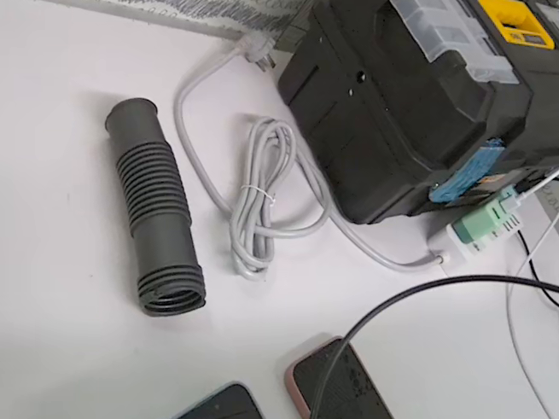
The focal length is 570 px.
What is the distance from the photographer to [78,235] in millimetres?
420

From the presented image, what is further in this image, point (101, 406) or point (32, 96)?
point (32, 96)

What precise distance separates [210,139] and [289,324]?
0.182 meters

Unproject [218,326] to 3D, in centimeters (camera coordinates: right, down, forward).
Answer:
(-4.8, 8.3, 44.4)

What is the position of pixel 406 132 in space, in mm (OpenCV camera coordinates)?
(112, -65, 510)

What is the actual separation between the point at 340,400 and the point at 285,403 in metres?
0.046

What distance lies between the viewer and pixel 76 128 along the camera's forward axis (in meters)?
0.471

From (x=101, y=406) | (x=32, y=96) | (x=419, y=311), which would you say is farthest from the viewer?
(x=419, y=311)

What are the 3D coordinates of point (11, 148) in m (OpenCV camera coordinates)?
(-0.201, -0.043, 0.428)

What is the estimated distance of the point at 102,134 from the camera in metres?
0.483

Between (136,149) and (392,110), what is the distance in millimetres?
229

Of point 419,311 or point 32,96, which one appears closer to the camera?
point 32,96

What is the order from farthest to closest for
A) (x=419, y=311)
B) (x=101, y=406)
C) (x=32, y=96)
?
(x=419, y=311), (x=32, y=96), (x=101, y=406)

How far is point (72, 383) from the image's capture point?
14.35 inches

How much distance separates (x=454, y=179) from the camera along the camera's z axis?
0.541 m

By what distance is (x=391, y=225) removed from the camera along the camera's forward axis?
624 millimetres

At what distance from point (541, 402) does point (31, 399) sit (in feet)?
1.628

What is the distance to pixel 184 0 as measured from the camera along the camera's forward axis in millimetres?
630

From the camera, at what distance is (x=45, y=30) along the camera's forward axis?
1.671ft

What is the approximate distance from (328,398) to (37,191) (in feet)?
0.865

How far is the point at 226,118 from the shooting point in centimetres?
57.6

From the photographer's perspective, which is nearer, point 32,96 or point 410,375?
point 32,96

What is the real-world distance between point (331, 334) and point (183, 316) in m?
0.138
